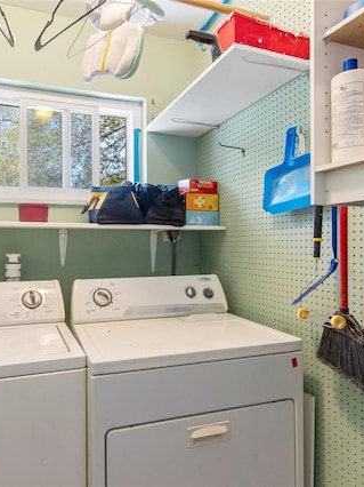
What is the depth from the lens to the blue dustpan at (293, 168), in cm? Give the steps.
Edges: (287, 128), (288, 212)
Physical size across the line of sight ≈ 35.3 cm
Size in the image = sqrt((288 - 287)^2 + (212 - 128)^2) = 84 px
Focal length ≈ 340 px
Depth = focal length * physical size / size in the image = 340 * 35.3 / 84 = 142.9 cm
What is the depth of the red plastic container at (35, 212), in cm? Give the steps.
Edges: (18, 212), (48, 213)
Physical size across the line of sight ≈ 15.9 cm
Size in the image = sqrt((48 - 18)^2 + (213 - 212)^2) = 30 px
Depth = focal length * physical size / size in the image = 340 * 15.9 / 30 = 180.2 cm
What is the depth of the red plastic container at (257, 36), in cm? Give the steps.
Edges: (216, 31), (309, 40)
Physical size across the line of sight ≈ 35.2 cm
Size in the image = sqrt((309 - 216)^2 + (40 - 31)^2) = 93 px
Depth = focal length * physical size / size in the image = 340 * 35.2 / 93 = 128.7 cm
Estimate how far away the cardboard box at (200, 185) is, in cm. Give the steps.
Edges: (178, 185), (217, 185)
Physical size across the line of sight ≈ 23.4 cm
Size in the image = 217 - 178 = 39 px
Depth = focal length * physical size / size in the image = 340 * 23.4 / 39 = 204.0 cm
